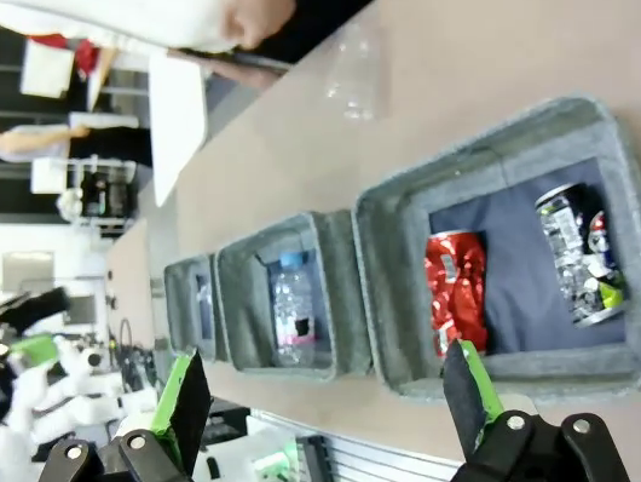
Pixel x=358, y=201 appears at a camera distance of 46.1 cm.
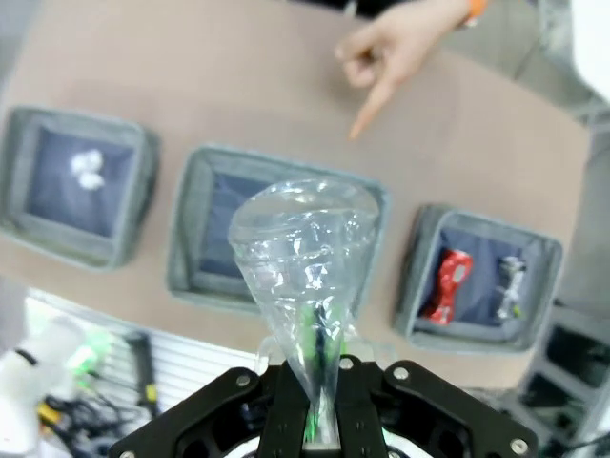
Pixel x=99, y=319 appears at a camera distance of 66.5 cm.
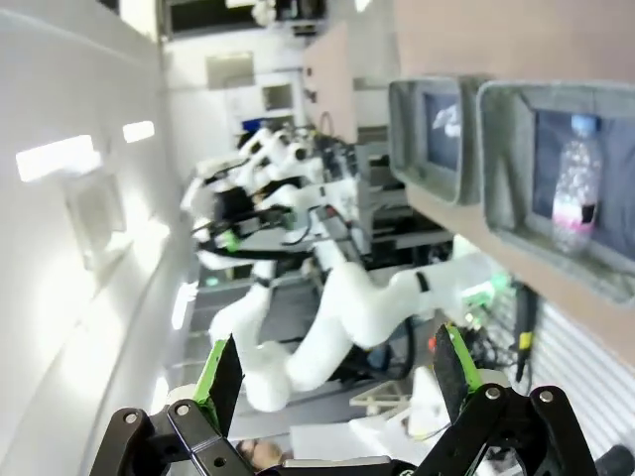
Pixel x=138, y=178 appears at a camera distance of 371.9 cm.
